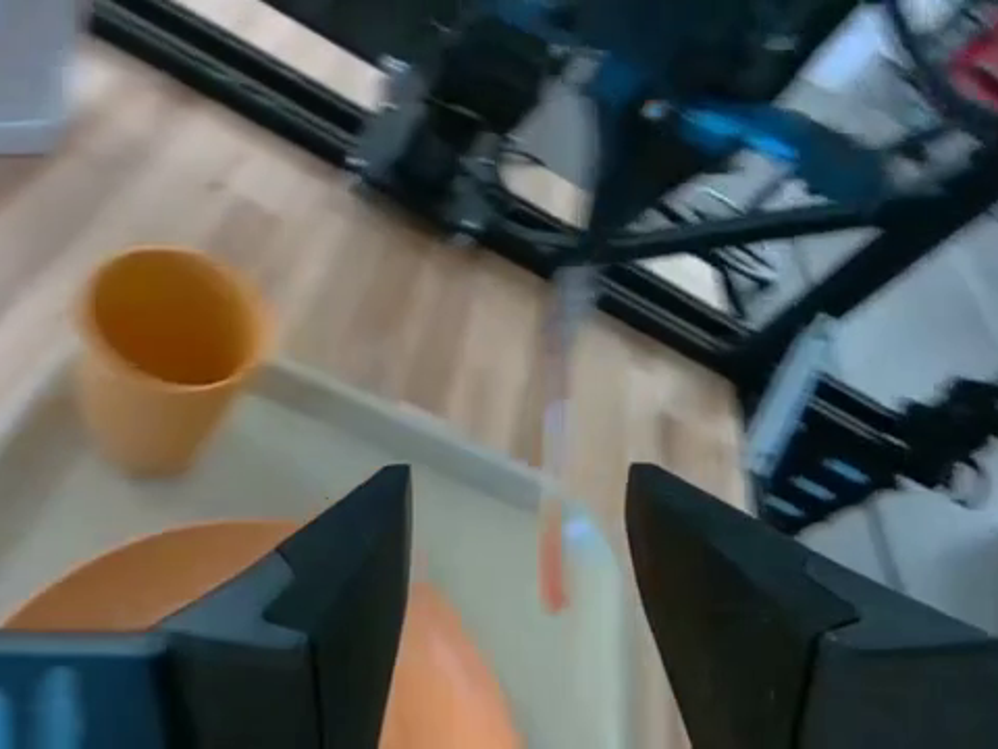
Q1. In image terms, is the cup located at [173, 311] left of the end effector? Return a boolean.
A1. true

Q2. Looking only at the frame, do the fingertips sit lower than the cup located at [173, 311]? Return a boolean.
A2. true

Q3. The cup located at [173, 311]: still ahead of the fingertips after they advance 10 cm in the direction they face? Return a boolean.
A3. true

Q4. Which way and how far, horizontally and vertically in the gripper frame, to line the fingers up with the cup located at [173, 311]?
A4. left by 15.4 cm; down by 2.4 cm

